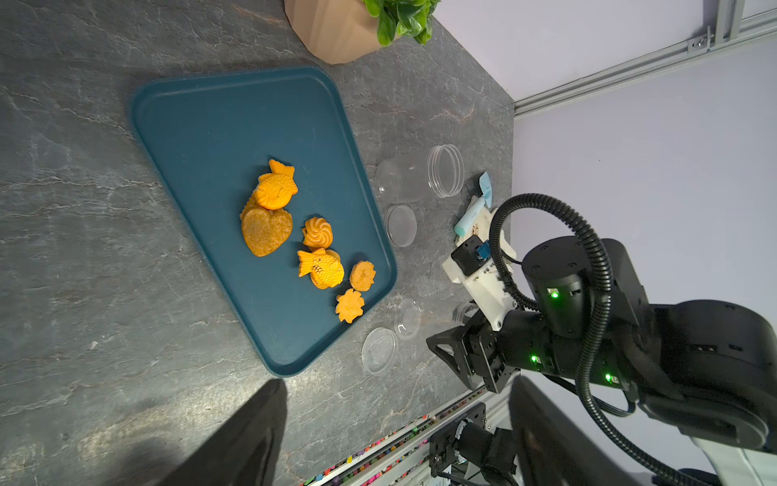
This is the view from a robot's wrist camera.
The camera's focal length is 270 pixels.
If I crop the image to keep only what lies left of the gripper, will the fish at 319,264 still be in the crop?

Yes.

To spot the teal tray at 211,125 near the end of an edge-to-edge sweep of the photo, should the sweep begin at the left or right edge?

Right.

